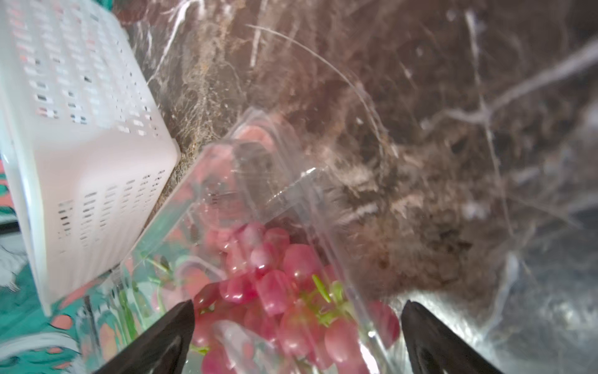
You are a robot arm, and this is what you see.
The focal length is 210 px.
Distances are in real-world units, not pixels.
Q1. Can you measure point 348,251 to point 306,164?
A1. Roughly 5.6 cm.

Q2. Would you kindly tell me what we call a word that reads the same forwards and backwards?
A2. A palindrome

Q3. The white perforated basket at 81,146 — depth?
A3. Roughly 13.4 cm.

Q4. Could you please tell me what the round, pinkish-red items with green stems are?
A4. Grapes

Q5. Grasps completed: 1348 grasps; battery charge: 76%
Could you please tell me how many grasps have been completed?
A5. 1348 grasps have been completed.

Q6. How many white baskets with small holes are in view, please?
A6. One

Q7. Depth reading at point 473,332?
A7. Roughly 9.5 cm.

Q8. what's the real distance the white perforated basket at 81,146 to point 473,332
A8. Roughly 23.8 cm.

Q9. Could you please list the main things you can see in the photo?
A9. Grapes, clear container, white basket, marbled surface, patterned fabric, gripper fingers

